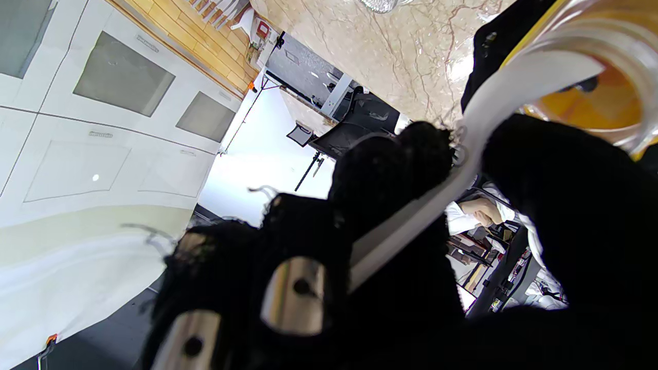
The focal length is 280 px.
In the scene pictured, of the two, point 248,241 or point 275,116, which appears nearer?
point 248,241

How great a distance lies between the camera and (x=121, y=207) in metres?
0.708

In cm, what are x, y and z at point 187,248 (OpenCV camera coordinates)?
(-3.3, 1.5, 6.5)

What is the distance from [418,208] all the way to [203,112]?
88.8 centimetres

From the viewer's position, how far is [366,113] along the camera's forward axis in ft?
6.583

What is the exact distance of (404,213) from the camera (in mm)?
78

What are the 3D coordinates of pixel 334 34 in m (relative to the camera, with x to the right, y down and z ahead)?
(0.013, -0.344, 0.643)

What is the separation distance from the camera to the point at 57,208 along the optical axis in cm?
55.2

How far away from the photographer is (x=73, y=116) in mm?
495

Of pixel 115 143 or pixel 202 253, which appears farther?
pixel 115 143

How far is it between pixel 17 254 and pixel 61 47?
39.4 centimetres

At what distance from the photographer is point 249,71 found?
3.103 ft

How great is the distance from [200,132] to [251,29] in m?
0.353

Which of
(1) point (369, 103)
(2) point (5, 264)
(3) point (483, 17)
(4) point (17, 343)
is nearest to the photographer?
(3) point (483, 17)

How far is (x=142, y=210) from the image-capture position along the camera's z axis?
2.593 feet

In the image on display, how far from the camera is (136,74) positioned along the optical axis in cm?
57.7

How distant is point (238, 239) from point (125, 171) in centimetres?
76.4

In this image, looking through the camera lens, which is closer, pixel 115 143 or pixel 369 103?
pixel 115 143

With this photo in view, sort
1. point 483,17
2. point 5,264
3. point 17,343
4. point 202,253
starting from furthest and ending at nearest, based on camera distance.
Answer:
point 17,343
point 5,264
point 483,17
point 202,253

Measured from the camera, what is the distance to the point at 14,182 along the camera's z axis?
17.78 inches

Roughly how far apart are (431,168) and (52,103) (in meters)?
0.618

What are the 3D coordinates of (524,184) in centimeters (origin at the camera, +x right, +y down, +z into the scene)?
(5.1, 0.0, 7.3)

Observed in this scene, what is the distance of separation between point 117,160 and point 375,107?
1657mm
